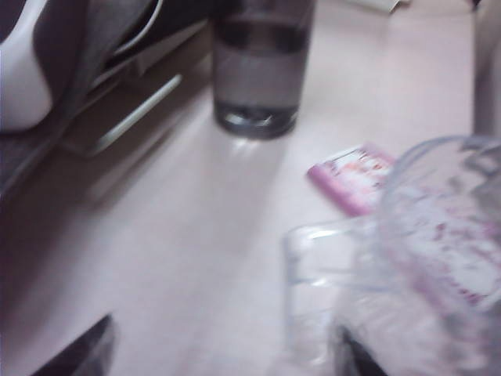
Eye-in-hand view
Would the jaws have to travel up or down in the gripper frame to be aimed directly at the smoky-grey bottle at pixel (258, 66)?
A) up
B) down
A
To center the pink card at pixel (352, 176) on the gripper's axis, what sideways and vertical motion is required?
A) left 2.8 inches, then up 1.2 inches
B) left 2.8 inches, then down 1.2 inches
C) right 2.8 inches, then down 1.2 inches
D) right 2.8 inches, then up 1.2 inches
C
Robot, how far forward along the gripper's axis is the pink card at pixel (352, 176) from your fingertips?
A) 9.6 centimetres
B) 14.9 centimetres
B
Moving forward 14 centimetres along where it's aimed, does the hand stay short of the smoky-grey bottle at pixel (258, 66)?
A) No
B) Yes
B
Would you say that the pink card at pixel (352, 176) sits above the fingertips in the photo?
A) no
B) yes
B
